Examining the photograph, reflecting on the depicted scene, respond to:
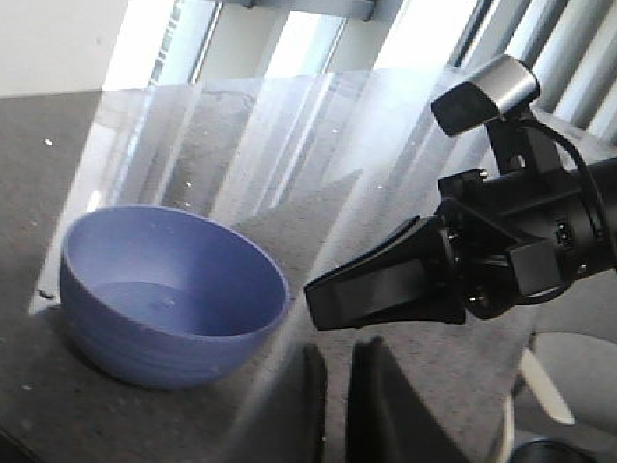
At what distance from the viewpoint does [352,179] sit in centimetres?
89.9

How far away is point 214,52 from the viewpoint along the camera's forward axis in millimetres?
1729

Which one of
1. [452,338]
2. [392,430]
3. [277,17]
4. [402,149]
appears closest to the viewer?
[392,430]

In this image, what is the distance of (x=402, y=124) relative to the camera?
1239 millimetres

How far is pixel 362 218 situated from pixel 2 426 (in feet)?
1.618

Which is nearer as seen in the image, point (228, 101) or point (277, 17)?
point (228, 101)

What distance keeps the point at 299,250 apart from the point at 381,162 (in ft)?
1.208

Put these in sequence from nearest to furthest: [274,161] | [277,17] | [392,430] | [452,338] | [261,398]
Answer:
[392,430] → [261,398] → [452,338] → [274,161] → [277,17]

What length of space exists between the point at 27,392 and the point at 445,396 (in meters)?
0.314

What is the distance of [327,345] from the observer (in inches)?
21.86

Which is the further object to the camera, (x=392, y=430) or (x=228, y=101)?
(x=228, y=101)

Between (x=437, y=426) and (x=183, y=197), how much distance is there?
0.610 meters

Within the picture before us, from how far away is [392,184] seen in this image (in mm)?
938

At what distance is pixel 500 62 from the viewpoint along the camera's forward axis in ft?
1.109

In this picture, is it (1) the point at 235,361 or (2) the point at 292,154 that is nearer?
(1) the point at 235,361

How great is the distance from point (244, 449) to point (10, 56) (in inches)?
28.07

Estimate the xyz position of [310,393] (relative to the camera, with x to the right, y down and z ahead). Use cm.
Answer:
(0.0, 2.1, 9.3)

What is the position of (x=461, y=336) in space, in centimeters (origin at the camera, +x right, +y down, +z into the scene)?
(14.6, 10.0, 65.5)

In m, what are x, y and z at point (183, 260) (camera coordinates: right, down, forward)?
(-0.092, 0.021, 0.515)

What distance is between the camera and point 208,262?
20.28 inches

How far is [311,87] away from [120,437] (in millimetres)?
917

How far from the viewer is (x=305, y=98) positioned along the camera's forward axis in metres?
1.145

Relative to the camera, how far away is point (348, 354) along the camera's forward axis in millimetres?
555
